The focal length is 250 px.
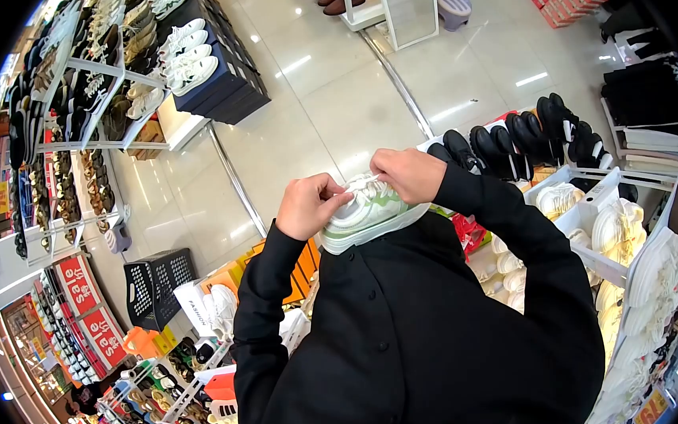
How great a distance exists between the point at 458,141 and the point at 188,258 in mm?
1847

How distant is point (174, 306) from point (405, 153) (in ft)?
5.411

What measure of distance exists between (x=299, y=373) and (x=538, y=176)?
1499 mm

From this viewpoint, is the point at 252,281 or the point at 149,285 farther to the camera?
the point at 149,285

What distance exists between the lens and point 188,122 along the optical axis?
1.406 metres

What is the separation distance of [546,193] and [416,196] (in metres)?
0.716

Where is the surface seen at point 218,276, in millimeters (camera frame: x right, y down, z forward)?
(-589, 307, 1066)

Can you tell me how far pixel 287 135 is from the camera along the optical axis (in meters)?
1.417

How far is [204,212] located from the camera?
1.614 metres

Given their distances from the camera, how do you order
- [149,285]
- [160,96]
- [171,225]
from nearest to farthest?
[160,96] < [149,285] < [171,225]

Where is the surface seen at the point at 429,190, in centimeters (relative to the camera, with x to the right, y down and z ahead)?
(12.6, -3.1, 32.5)

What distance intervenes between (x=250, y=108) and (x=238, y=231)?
80.3cm

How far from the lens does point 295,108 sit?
1344 mm

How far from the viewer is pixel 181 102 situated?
2.945 ft

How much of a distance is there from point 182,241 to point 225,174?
27.81 inches

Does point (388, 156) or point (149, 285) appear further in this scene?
point (149, 285)

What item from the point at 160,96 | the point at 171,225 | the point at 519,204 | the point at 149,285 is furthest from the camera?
the point at 171,225

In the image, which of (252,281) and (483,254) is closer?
(252,281)

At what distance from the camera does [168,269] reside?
128.0 centimetres

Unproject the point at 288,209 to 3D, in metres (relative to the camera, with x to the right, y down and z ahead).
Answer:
(-0.070, -0.004, 0.335)

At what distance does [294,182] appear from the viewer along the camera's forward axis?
0.336m

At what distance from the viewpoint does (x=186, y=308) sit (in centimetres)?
106.2

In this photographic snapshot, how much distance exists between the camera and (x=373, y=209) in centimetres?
38.7
